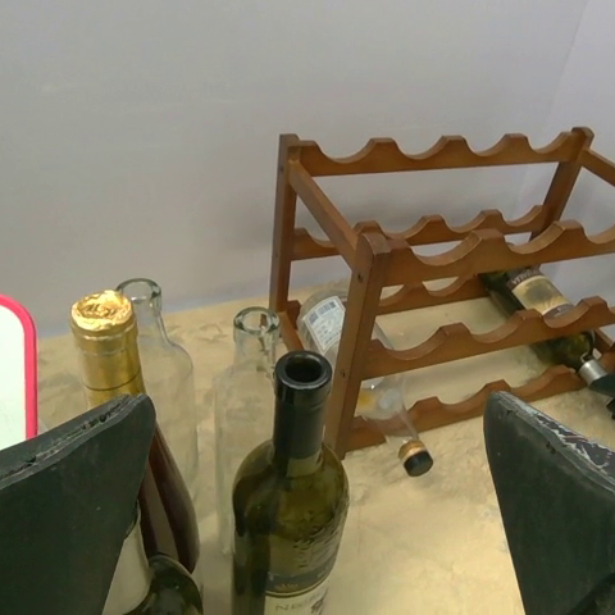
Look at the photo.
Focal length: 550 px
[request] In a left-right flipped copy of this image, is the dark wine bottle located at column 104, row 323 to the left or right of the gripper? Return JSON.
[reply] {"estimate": "right"}
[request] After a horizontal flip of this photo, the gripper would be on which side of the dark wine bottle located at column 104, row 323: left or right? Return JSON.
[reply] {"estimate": "left"}
